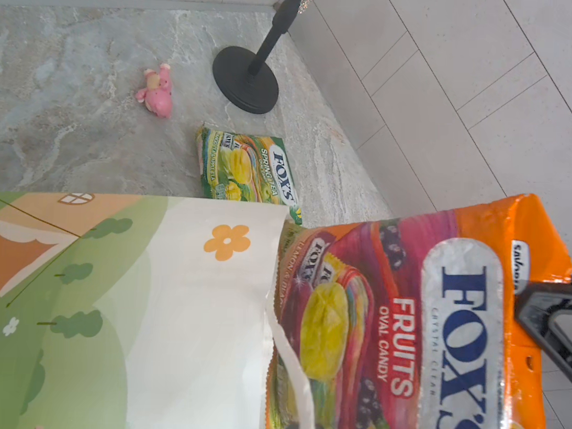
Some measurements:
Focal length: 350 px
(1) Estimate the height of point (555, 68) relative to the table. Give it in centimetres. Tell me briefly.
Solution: It's 32.0 centimeters up.
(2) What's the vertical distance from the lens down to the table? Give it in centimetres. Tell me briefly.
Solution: The camera is at 40.3 centimeters.
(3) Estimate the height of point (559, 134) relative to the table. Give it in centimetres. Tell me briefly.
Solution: It's 28.3 centimeters up.
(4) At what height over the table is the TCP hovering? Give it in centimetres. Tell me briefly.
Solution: I'd estimate 31.4 centimeters.
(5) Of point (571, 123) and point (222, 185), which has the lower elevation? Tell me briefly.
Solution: It's point (222, 185).
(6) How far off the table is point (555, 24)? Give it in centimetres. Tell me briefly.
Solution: Its height is 34.4 centimeters.
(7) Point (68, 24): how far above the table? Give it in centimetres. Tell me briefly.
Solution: Its height is 0.0 centimeters.
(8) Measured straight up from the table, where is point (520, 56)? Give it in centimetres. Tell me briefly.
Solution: It's 29.2 centimeters up.
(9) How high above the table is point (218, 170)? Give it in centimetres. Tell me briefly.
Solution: Its height is 2.6 centimeters.
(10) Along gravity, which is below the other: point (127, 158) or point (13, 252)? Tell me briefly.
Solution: Point (127, 158) is lower.
